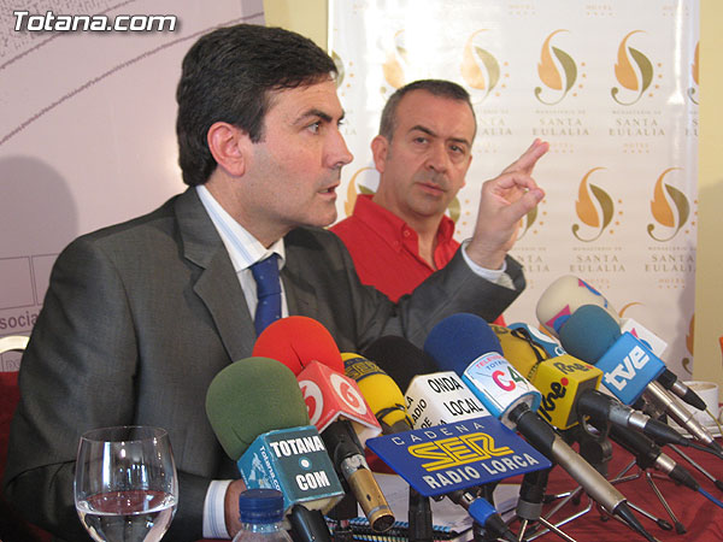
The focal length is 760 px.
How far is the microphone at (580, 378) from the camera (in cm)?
109.2
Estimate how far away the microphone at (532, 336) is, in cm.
140.1
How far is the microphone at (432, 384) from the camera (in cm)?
103.1
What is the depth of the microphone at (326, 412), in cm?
93.5
